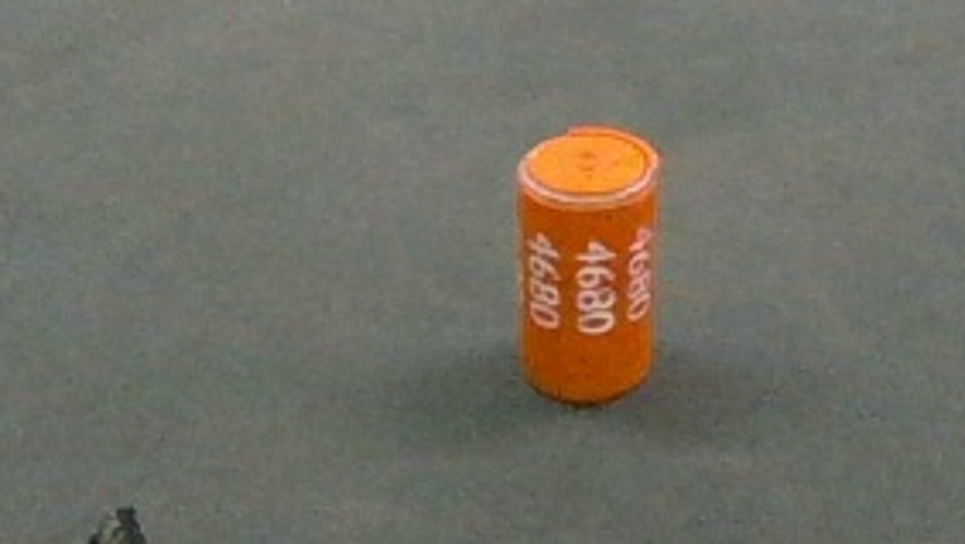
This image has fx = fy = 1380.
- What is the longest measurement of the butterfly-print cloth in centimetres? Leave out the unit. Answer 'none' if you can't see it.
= none
- Find an orange cap and give the pixel. Answer 'none' if you can't see it.
= 590,265
